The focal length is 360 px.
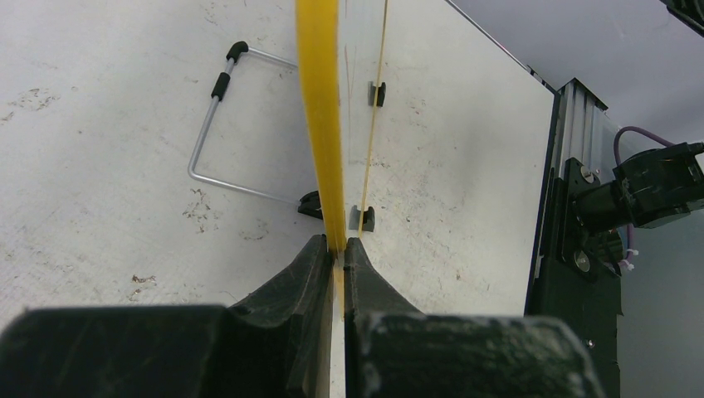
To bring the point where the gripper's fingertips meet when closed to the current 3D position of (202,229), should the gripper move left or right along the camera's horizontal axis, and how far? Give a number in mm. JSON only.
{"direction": "left", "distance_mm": 112}

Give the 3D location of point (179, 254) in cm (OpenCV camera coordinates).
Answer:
(-12.9, 3.9, 27.1)

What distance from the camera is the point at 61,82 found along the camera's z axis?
278 mm

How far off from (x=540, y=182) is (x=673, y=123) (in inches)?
14.88

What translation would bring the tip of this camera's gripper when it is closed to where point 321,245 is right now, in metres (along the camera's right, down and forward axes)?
(-0.005, -0.002, -0.023)

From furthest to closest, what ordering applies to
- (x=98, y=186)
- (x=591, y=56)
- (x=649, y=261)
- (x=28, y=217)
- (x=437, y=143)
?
(x=591, y=56) > (x=649, y=261) > (x=437, y=143) > (x=98, y=186) > (x=28, y=217)

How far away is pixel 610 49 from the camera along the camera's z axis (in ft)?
1.993

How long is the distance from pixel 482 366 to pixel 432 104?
1.550 feet

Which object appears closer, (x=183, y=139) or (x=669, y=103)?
(x=183, y=139)

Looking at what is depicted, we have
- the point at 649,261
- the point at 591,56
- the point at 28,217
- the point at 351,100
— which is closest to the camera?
the point at 28,217

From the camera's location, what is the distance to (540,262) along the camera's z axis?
0.452m

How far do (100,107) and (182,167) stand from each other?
78 millimetres

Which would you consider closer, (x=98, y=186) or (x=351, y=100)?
(x=98, y=186)

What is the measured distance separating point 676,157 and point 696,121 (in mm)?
369

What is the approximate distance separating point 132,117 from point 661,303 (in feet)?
2.396

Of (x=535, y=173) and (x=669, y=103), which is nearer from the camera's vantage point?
(x=535, y=173)

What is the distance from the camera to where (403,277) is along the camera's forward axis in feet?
1.156

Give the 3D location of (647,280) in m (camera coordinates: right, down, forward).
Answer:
(0.455, 0.118, 0.543)

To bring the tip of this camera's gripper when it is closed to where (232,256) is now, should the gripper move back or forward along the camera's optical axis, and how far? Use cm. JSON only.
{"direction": "forward", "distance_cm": 13.8}

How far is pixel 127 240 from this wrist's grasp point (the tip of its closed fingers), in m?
0.191

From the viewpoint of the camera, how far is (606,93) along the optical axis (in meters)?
0.663

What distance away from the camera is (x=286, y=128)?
1.163 feet

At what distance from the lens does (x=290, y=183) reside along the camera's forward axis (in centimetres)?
33.4

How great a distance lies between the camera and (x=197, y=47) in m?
0.343

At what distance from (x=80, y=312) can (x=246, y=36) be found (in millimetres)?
396

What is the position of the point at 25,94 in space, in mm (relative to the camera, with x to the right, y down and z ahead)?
(-241, -81, 264)

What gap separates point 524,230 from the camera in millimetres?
461
